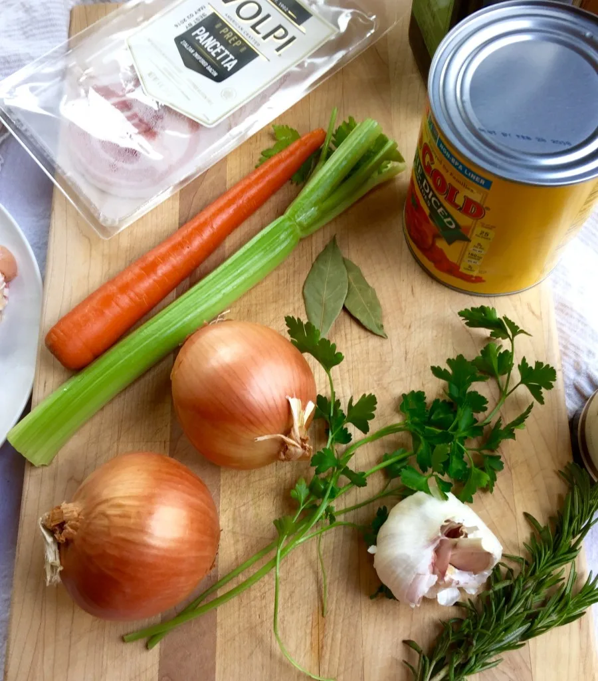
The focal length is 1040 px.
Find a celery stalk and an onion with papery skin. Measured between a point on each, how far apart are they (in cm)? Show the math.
Celery stalk: at (201, 300), depth ≈ 56.1 cm
Onion with papery skin: at (133, 537), depth ≈ 47.7 cm
Offset in the image plane ≈ 11.4 cm
Depth offset = 56.1 - 47.7 = 8.4 cm
Total distance = sqrt(offset in the image plane^2 + depth offset^2) = sqrt(11.4^2 + 8.4^2) = 14.2 cm
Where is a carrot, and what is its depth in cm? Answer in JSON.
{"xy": [170, 261], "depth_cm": 57.1}
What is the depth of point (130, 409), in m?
0.554
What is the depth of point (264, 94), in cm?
62.2
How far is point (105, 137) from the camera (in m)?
0.615
